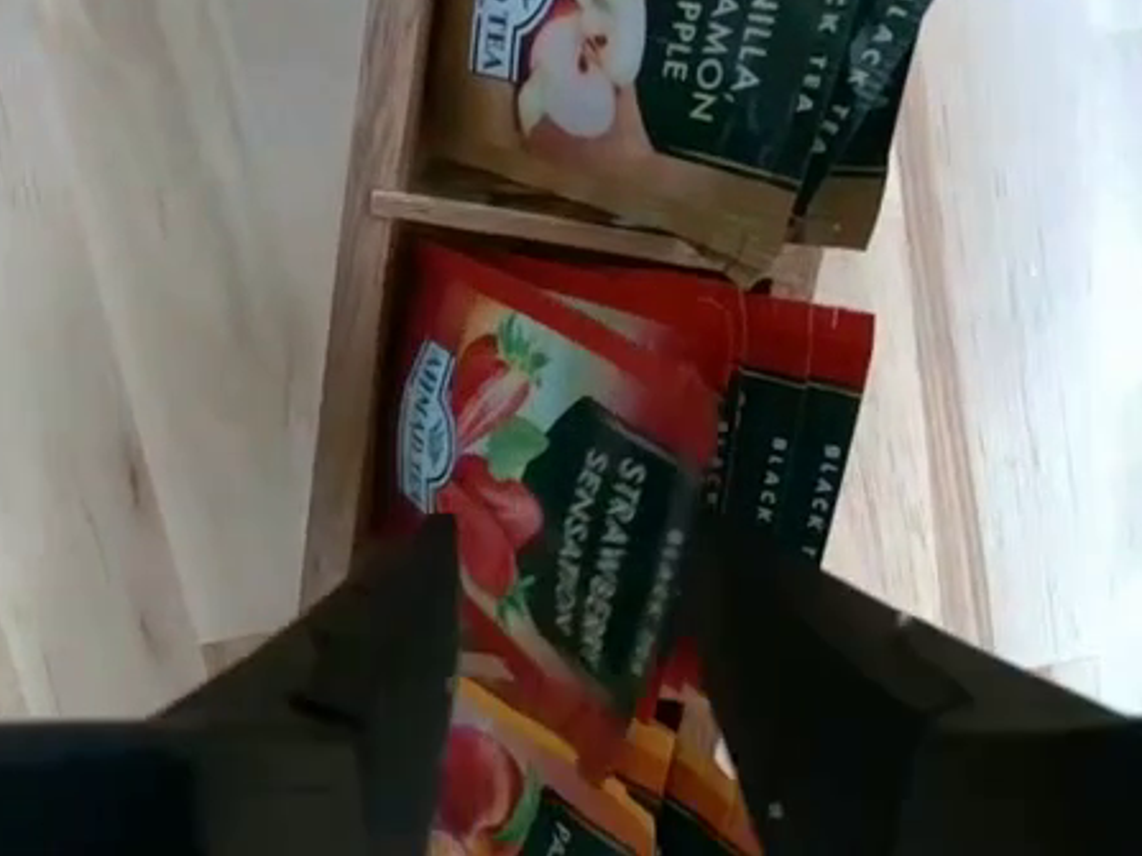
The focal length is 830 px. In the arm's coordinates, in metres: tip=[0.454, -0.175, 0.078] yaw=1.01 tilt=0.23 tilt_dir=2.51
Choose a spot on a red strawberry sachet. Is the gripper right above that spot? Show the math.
Red strawberry sachet: pixel (555, 494)
Going straight down, the gripper lands at: (571, 498)
Offset right in the image ~ -0.003 m
Offset up in the image ~ 0.001 m
Image right, in the arm's axes = (cos(yaw), sin(yaw)) = (cos(1.01), sin(1.01)) = (0.532, 0.847)
Image up, in the arm's axes = (-sin(yaw), cos(yaw)) = (-0.847, 0.532)
Move = offset right * image right + offset up * image up = -0.003 * (0.532, 0.847) + 0.001 * (-0.847, 0.532) = (-0.002, -0.002) m
Goal = tip + move = (0.454, -0.175) + (-0.002, -0.002) = (0.452, -0.177) m
Length of the move = sqrt((-0.002)**2 + (-0.002)**2) = 0.003 m
Lined up (within 0.02 m)? 0.003 < 0.02, so yes
